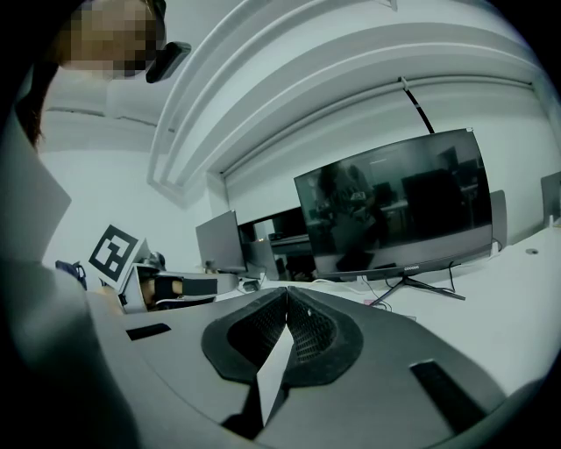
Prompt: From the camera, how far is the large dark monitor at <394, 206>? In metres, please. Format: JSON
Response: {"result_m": 0.292}

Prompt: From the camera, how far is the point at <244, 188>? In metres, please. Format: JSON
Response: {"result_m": 1.142}

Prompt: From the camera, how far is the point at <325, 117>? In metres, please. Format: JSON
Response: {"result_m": 0.704}

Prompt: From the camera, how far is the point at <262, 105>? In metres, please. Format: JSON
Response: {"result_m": 0.745}

